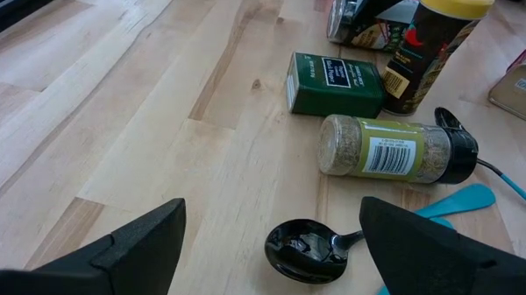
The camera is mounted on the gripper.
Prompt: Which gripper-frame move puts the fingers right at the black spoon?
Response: 2.3 centimeters to the right / 4.7 centimeters down / 3.6 centimeters forward

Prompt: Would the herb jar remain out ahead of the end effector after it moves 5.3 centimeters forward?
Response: yep

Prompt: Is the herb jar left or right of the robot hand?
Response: right

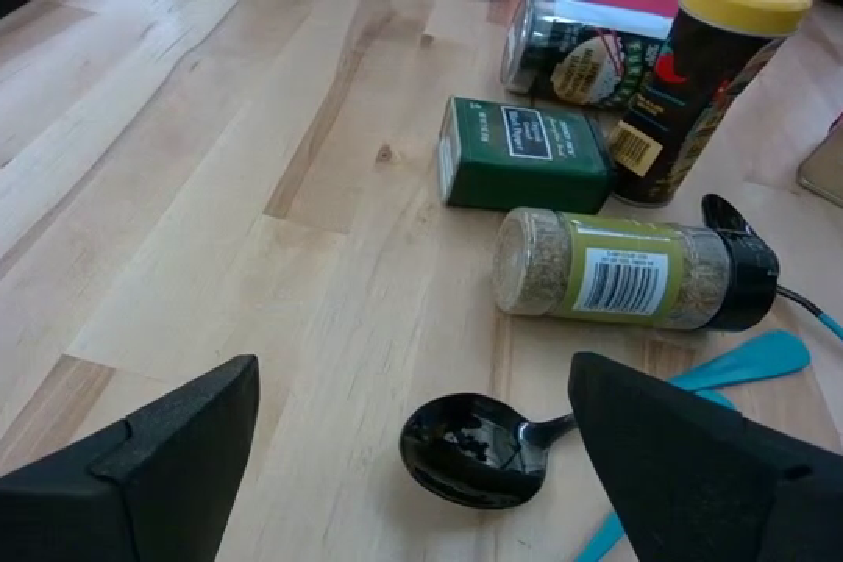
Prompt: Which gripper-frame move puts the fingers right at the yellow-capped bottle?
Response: 13.9 centimeters to the right / 5.9 centimeters up / 15.3 centimeters forward

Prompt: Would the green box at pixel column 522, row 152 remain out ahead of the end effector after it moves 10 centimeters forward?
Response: yep

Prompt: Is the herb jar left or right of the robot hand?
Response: right

